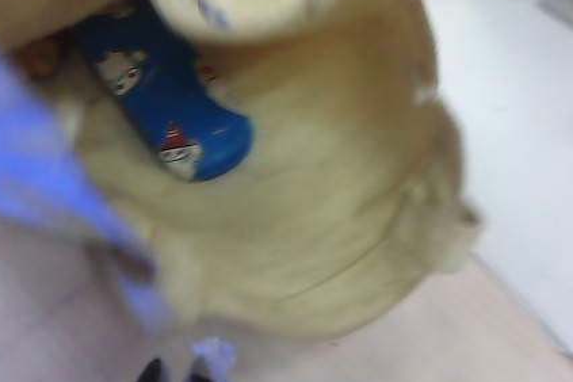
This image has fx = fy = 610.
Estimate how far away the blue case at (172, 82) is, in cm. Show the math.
Actual span ≈ 5.2 cm
Edge pixels: (129, 116), (196, 64)
Span in the image = √((196 - 129)² + (116 - 64)²) = 85 px
Depth = focal length · actual span / span in the image = 610 · 5.2 / 85 = 37.3 cm
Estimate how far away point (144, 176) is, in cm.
35.5
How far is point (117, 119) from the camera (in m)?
0.38
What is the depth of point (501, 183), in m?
0.39
